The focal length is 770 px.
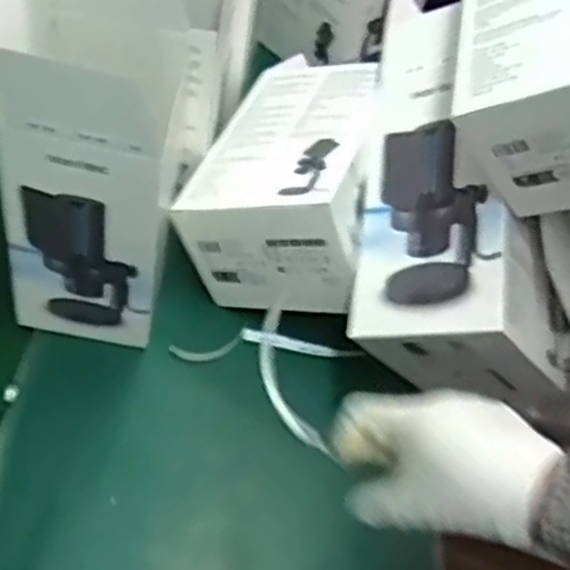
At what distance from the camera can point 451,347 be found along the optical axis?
0.58 metres

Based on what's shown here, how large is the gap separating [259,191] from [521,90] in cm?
22.4

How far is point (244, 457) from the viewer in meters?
0.65

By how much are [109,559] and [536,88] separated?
438 mm

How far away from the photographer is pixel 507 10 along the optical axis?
0.53 metres

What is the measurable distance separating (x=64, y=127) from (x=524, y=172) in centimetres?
31.0

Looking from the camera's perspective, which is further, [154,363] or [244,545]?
[154,363]

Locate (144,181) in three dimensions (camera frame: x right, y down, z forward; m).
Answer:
(-0.097, -0.072, 0.525)

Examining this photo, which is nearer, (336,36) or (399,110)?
(399,110)

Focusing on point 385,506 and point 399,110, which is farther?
point 399,110

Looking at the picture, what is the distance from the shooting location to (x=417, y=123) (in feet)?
2.08

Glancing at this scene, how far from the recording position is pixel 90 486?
60.5cm

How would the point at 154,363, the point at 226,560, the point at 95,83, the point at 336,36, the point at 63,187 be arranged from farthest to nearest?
1. the point at 336,36
2. the point at 154,363
3. the point at 226,560
4. the point at 63,187
5. the point at 95,83

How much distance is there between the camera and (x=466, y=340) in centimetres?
56.3

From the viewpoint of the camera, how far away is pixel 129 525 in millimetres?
595

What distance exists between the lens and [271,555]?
23.89 inches

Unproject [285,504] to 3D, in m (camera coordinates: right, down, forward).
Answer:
(-0.001, 0.172, 0.631)

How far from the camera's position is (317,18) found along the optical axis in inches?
34.80

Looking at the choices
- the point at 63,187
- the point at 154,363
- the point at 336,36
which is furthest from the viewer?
the point at 336,36

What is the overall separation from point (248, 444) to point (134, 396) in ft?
0.34

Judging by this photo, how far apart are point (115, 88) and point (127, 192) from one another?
9.2 centimetres

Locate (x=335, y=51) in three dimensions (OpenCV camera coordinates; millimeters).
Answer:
(59, -272, 894)

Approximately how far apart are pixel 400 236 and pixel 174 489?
266 millimetres
